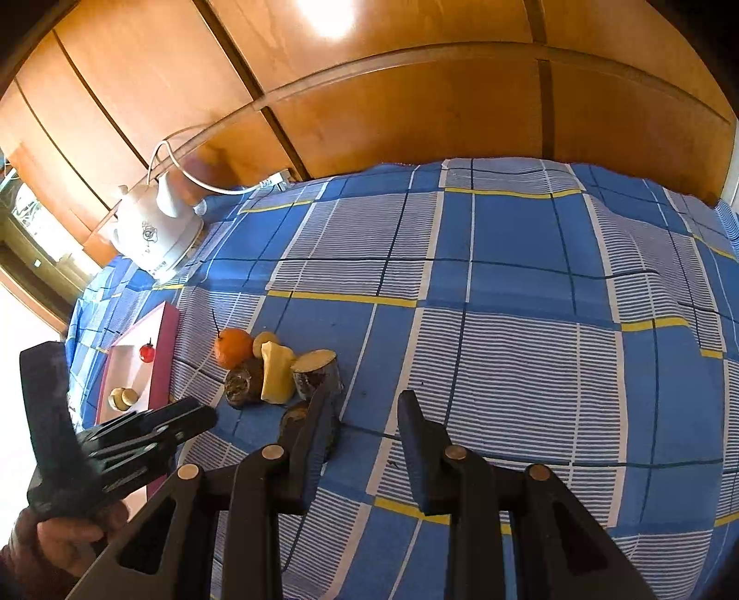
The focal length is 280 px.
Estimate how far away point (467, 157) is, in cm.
32.8
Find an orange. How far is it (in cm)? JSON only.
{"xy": [232, 346], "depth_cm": 23.8}
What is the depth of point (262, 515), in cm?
5.2
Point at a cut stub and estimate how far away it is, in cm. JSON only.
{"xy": [314, 367], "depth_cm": 19.4}
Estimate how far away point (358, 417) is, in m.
0.201
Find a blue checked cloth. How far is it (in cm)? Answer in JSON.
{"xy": [553, 309], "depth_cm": 18.7}
